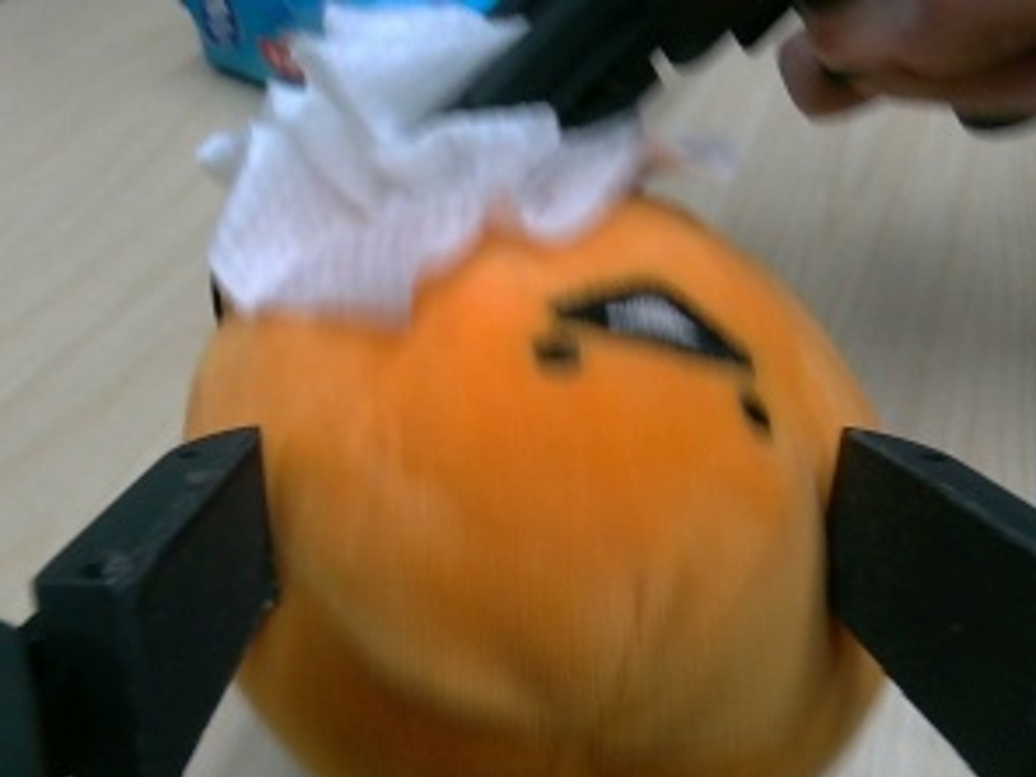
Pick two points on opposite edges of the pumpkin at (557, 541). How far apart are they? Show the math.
Physical size ≈ 6.9 cm
Edge pixels: (283, 599), (827, 484)
Size in pixels = √((827 - 283)² + (599 - 484)²) = 556 px
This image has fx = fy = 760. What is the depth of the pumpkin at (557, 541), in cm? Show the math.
Depth = focal length × physical size / size in pixels = 760 × 6.9 / 556 = 9.4 cm
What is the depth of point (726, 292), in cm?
10.4
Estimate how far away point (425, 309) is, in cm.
11.1
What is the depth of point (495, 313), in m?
0.110
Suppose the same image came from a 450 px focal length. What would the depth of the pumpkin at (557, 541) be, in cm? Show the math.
Depth = focal length × physical size / size in pixels = 450 × 6.9 / 556 = 5.6 cm
